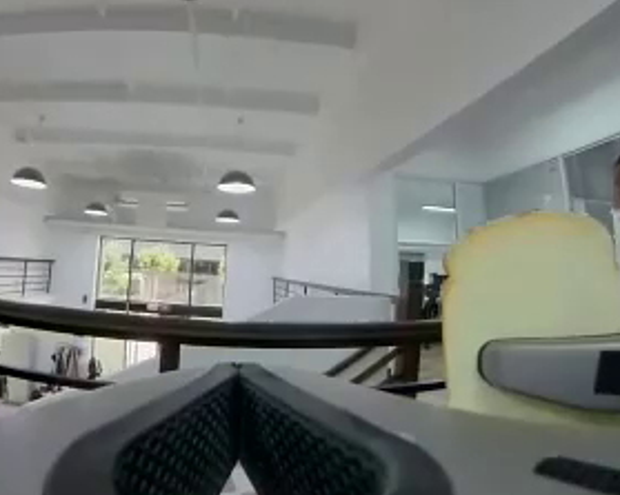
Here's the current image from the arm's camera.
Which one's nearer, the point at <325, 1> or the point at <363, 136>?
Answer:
point at <325, 1>
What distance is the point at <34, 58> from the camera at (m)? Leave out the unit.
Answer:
2.77
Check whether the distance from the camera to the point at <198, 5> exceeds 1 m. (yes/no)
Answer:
Yes.
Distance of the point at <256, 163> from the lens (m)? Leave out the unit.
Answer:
5.93
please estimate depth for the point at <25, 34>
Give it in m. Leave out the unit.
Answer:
2.29
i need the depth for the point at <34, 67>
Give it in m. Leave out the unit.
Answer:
2.93
